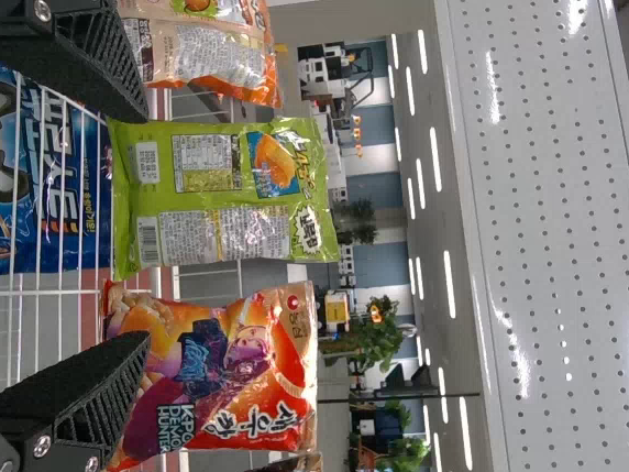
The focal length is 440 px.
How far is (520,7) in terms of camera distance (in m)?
0.467

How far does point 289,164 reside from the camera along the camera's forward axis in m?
0.457

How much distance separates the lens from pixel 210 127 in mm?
424

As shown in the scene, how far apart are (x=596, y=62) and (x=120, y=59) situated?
500 mm

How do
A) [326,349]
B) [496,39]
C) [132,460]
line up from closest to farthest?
[132,460]
[496,39]
[326,349]

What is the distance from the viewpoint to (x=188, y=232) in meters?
0.416

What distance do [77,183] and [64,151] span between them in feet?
0.107

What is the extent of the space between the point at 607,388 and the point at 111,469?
0.459 meters

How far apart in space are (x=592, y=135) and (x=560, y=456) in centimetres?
32.2

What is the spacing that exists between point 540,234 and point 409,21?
2.091m

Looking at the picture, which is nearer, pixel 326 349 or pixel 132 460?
pixel 132 460

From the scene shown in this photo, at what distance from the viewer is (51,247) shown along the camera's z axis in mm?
414

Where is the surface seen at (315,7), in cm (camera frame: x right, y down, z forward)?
(0.3, -112.2, 208.1)

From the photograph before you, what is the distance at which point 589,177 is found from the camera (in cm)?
43.8

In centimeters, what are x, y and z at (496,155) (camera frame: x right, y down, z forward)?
(19.2, -8.5, 45.2)

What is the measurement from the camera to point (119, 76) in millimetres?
132

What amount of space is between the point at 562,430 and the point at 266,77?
47.1cm

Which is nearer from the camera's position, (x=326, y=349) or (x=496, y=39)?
(x=496, y=39)

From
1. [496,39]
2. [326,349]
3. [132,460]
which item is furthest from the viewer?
[326,349]

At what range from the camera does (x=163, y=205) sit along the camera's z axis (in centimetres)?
41.0

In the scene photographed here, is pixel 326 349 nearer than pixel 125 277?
No

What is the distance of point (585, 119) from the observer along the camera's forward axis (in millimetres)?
445

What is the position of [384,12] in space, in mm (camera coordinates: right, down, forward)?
(349, -1120, 2125)
